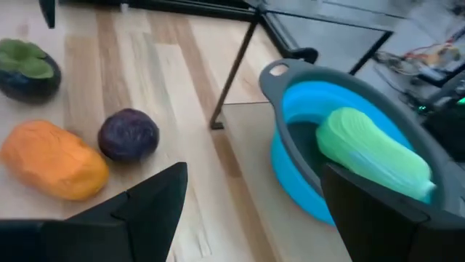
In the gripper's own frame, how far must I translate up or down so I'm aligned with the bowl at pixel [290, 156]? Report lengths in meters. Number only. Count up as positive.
-0.032

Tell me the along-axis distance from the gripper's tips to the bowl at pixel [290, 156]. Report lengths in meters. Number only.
0.080

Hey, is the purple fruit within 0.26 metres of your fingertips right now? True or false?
true

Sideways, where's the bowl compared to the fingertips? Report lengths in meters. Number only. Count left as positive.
-0.037

